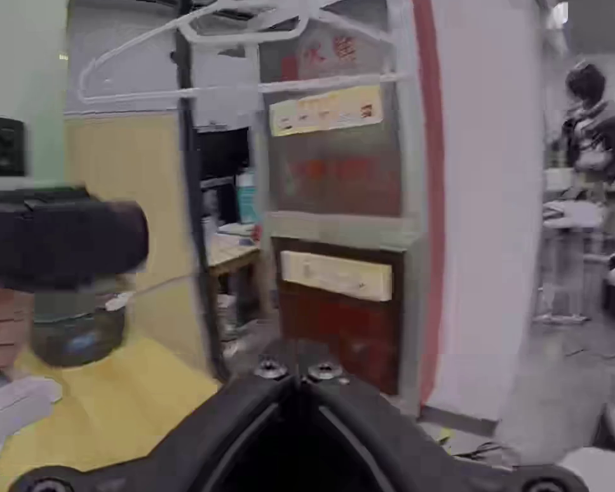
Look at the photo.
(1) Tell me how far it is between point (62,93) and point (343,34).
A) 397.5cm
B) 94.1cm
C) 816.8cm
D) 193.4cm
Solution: B)
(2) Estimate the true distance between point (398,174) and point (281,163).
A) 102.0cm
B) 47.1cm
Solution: B)
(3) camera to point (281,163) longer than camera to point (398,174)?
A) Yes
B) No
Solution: A)
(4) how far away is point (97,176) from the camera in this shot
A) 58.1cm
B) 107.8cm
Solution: B)
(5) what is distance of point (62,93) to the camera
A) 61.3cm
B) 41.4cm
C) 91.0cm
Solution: C)
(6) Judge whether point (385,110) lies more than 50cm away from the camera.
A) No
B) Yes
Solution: B)
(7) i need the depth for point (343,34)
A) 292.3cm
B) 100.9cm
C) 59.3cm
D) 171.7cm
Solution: B)
